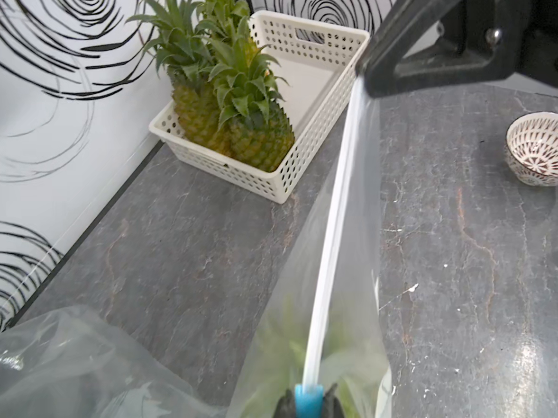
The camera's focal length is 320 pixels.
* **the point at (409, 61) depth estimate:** 156 mm
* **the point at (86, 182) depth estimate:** 585 mm
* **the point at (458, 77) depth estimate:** 157 mm
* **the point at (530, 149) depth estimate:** 455 mm
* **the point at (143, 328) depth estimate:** 457 mm
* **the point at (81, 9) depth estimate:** 515 mm
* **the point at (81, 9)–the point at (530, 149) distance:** 697 mm
